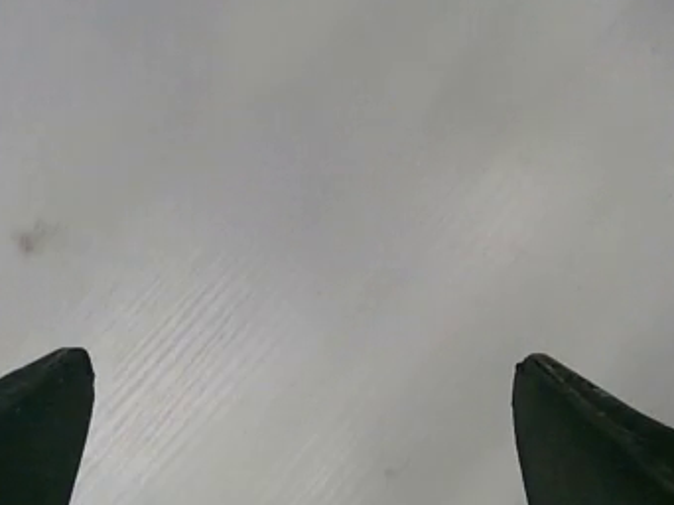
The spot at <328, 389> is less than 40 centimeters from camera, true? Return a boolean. True
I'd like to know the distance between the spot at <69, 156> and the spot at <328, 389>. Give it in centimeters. 14.8 centimeters.
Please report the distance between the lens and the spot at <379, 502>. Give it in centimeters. 30.1 centimeters.
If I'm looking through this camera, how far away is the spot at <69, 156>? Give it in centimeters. 32.8 centimeters.
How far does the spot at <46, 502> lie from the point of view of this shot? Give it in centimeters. 12.4 centimeters.
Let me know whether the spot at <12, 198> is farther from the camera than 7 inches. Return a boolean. True
